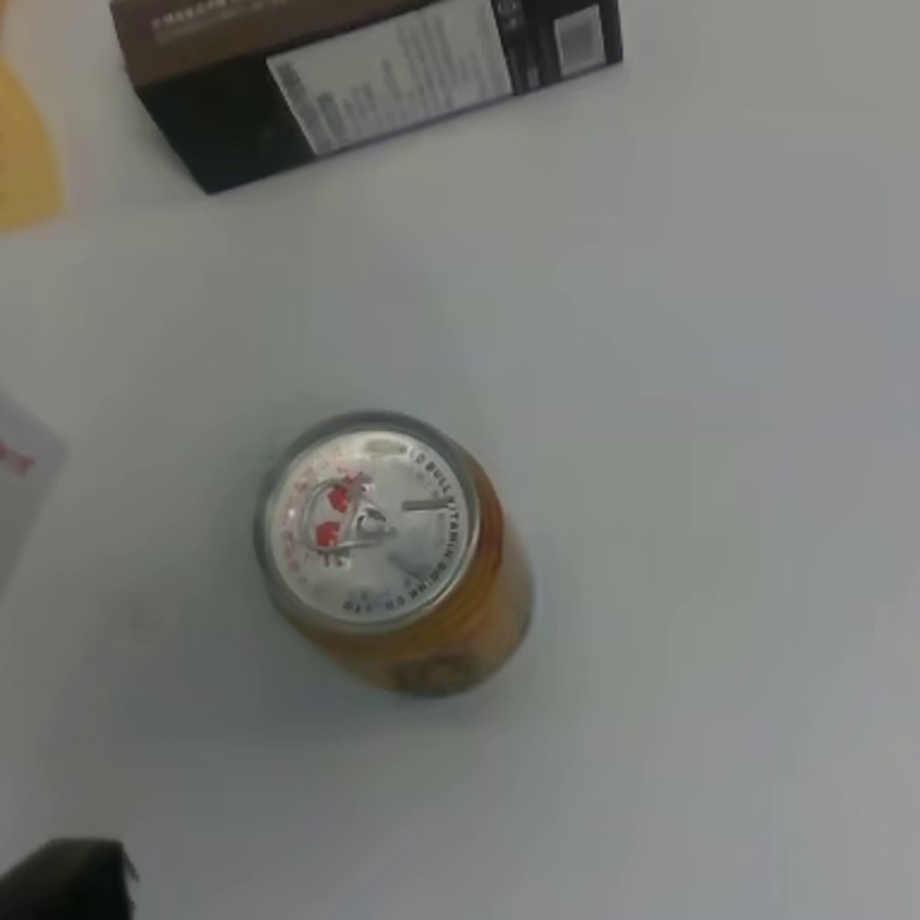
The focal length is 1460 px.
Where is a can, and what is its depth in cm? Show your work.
Location: (394, 561)
Edges: (313, 640), (482, 470)
Size in pixels = sqrt((482 - 313)**2 + (640 - 470)**2) = 240 px
True size ~ 6.1 cm
Distance = focal length * true size / size in pixels = 1460 * 6.1 / 240 = 37.1 cm
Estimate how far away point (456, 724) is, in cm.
44.7
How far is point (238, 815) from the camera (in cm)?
44.5
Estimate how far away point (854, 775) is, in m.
0.433
